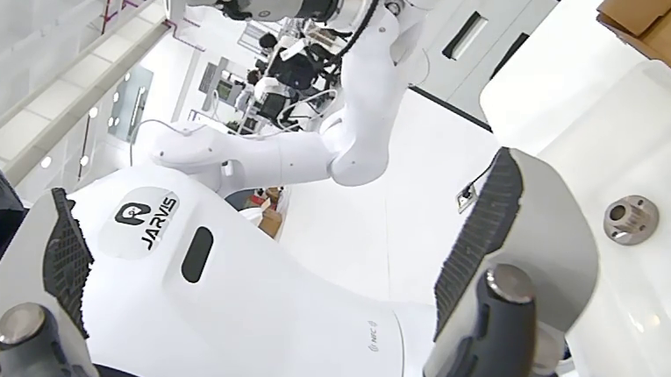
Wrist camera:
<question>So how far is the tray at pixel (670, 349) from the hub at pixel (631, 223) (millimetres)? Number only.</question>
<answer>127</answer>
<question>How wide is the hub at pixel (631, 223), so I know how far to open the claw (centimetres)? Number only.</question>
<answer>5.5</answer>
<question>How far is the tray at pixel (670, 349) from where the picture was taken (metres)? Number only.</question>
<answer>0.350</answer>
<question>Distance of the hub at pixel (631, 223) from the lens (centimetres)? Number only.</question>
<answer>42.1</answer>
